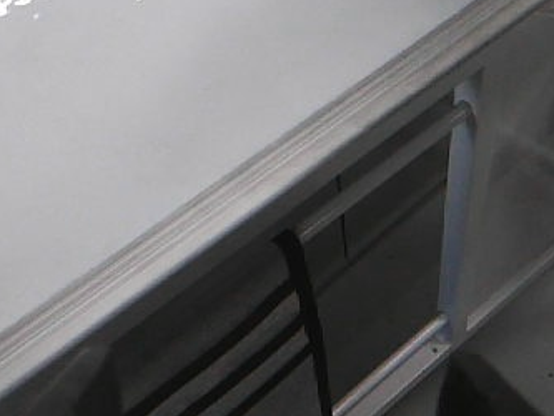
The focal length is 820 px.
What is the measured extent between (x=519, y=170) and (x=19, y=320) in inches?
16.17

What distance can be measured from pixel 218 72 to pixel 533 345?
967 millimetres

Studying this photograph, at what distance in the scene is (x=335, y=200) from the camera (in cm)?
45.1

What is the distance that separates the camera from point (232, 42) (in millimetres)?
310

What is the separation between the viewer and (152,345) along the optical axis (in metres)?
0.410

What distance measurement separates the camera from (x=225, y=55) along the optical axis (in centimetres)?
31.0

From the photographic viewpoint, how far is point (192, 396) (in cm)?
45.1

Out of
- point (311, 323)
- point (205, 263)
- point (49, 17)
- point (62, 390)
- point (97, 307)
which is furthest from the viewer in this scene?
point (311, 323)

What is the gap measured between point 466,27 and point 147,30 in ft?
0.475

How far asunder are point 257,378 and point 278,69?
0.230 metres

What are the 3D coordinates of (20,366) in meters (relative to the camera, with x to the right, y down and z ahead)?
(-0.089, 0.055, 0.290)

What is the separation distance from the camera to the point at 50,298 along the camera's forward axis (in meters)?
0.294

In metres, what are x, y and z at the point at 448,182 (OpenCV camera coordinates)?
(0.114, -0.017, 0.544)

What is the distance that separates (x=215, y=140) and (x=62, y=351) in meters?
0.095

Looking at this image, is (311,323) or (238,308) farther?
(311,323)

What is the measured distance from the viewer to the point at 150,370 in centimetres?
41.7

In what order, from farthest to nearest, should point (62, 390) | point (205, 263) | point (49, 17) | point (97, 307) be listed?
1. point (205, 263)
2. point (97, 307)
3. point (49, 17)
4. point (62, 390)

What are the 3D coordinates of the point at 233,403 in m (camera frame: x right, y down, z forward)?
(-0.025, 0.114, 0.487)

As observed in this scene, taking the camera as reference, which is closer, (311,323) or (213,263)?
(213,263)

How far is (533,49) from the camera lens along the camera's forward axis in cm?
48.9

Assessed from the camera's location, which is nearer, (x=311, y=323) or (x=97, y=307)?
(x=97, y=307)

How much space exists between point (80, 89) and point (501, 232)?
1.436 ft

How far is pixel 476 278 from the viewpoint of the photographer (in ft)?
2.193
